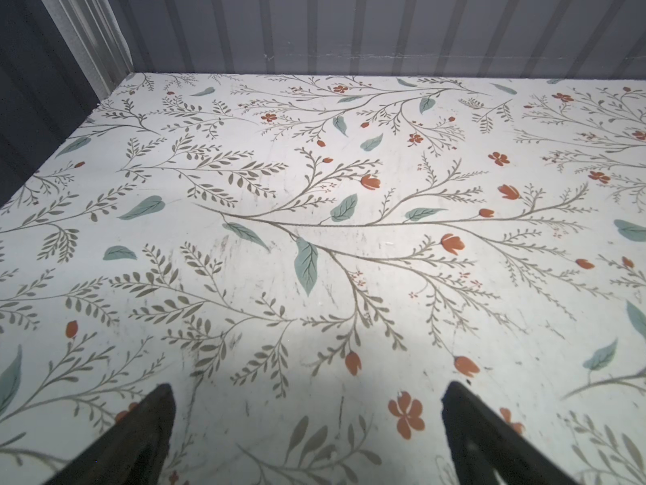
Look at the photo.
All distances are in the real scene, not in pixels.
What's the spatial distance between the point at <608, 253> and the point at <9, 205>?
Roughly 42.6 cm.

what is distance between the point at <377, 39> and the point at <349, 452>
Roughly 39.8 cm.

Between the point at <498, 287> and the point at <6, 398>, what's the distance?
Roughly 26.7 cm.

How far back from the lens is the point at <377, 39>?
Roughly 34.5 cm.

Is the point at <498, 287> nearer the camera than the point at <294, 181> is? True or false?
True.

